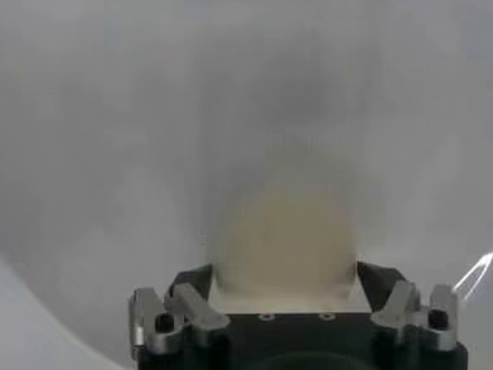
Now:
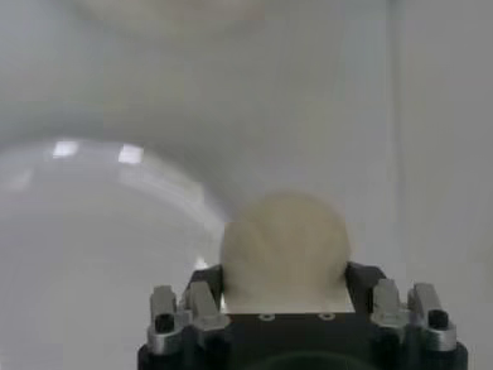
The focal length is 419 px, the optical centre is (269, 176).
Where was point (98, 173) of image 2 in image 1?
out of view
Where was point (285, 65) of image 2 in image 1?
out of view
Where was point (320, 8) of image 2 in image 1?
out of view
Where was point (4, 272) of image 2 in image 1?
[187, 12]
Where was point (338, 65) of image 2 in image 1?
out of view
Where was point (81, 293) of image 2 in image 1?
[299, 61]
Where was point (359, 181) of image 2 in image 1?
out of view
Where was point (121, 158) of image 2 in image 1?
out of view
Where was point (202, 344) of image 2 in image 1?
on the gripper
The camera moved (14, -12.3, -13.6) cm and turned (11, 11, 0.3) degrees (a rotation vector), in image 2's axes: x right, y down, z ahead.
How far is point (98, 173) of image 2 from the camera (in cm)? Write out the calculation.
In image 1: out of view, so can't triangulate
Depth by eye ≈ 37.9 cm
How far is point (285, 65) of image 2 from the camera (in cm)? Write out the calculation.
In image 1: out of view, so can't triangulate
Depth by eye ≈ 48.0 cm
